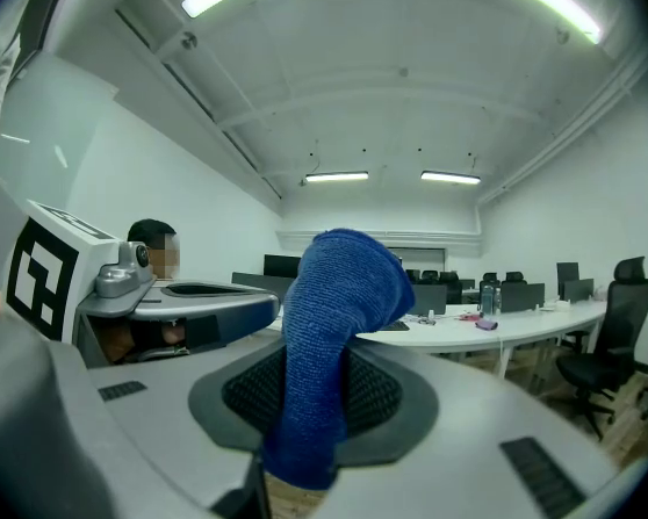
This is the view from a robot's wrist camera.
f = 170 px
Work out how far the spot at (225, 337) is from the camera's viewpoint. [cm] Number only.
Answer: 11.0
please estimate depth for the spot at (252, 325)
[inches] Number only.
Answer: 4.9
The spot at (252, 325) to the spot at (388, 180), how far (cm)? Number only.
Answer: 449.4
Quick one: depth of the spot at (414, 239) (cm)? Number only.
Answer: 391.6
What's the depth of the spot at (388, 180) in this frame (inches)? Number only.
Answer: 151.5
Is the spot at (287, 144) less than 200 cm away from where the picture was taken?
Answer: no
